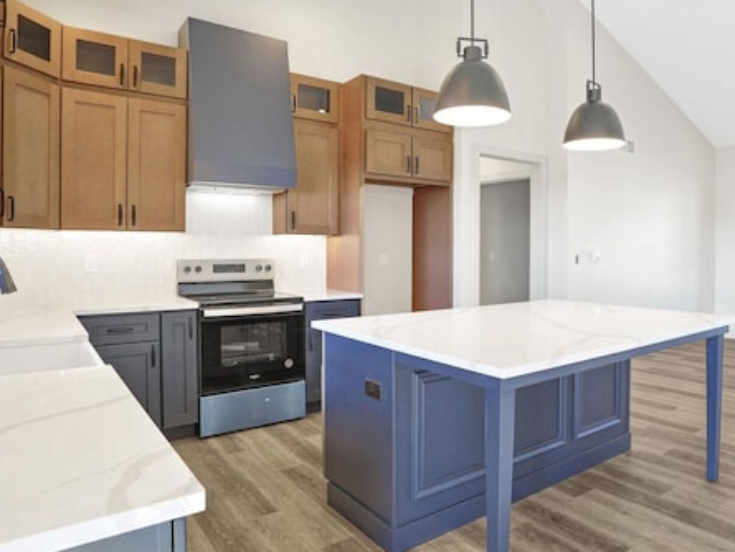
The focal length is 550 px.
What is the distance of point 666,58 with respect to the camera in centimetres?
585

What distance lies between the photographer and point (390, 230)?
4939 millimetres

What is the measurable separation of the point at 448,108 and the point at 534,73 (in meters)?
3.36

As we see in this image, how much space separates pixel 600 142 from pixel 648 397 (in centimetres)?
244

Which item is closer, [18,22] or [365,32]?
[18,22]

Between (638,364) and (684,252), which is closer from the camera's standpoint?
(638,364)

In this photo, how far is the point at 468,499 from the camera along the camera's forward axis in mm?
2453

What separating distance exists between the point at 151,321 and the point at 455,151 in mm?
2755

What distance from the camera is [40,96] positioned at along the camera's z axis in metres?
3.31

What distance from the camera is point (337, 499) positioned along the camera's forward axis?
8.53 feet

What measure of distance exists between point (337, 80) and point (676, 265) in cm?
477

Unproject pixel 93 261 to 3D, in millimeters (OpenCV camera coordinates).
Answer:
(-1783, -100, 3852)

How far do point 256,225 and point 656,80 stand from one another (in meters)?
5.15

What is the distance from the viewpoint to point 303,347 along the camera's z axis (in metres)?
3.97

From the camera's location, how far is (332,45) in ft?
15.3

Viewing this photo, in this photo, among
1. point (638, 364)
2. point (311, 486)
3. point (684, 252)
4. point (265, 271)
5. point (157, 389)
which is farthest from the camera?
point (684, 252)

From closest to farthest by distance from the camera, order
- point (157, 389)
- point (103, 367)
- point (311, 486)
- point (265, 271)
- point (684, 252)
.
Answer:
point (103, 367) → point (311, 486) → point (157, 389) → point (265, 271) → point (684, 252)

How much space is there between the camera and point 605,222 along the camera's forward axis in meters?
5.65

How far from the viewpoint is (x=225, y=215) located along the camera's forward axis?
167 inches

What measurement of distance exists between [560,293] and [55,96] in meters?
4.35

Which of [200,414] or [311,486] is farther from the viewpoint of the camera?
[200,414]

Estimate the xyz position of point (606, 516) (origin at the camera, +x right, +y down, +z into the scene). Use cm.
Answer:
(110, 110, 248)

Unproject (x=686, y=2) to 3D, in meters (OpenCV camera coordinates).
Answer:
(3.12, -2.68, 4.96)
